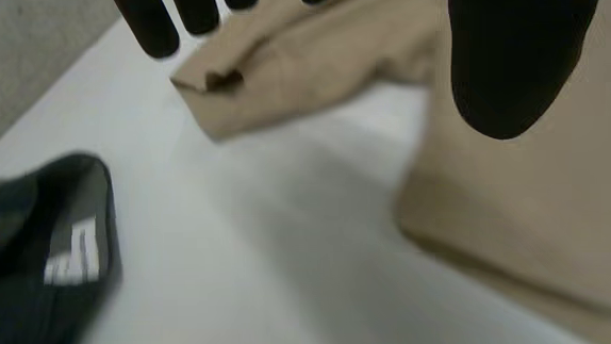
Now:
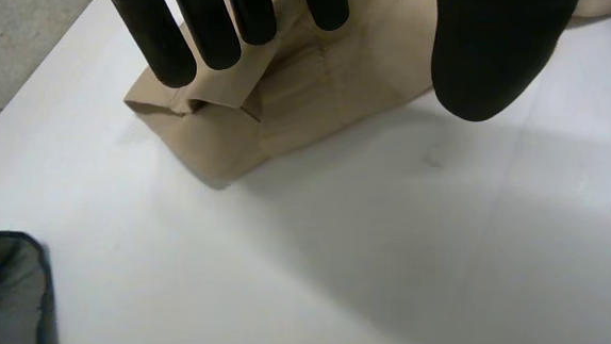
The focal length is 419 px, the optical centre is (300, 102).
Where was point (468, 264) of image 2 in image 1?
[325, 192]
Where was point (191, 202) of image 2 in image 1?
[200, 150]
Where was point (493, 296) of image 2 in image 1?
[330, 206]
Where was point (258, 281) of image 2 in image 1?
[229, 193]
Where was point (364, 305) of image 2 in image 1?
[276, 206]
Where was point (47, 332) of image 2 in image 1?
[109, 211]
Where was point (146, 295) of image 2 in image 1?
[168, 196]
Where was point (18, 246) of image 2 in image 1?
[93, 162]
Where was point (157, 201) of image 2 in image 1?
[180, 147]
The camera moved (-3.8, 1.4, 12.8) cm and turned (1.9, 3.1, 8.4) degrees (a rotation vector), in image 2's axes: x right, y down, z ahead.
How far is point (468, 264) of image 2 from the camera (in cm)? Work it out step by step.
In image 1: (325, 192)
Lens distortion: small
Corrected for the turn = (325, 192) rotated by (-1.9, -3.1, -8.4) degrees = (316, 203)
Shift in x = 316 - 468 = -152 px
Pixels from centre = 316 - 300 = 16 px
Depth = (focal length * move right - pixels from centre * move ahead) / shift = (419 * (-3.8) - 16 * 12.8) / (-152) = (-1592.2 - 204.8) / (-152) = -1797 / (-152) = 11.8 cm
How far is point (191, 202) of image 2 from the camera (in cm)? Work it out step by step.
In image 1: (200, 150)
Lens distortion: small
Corrected for the turn = (200, 150) rotated by (-1.9, -3.1, -8.4) degrees = (185, 181)
Shift in y = 181 - 202 = -21 px
Pixels from centre = 181 - 102 = 79 px
Depth = (focal length * move down - pixels from centre * move ahead) / shift = (419 * 1.4 - 79 * 12.8) / (-21) = (586.6 - 1011.2) / (-21) = -424.6 / (-21) = 20.2 cm
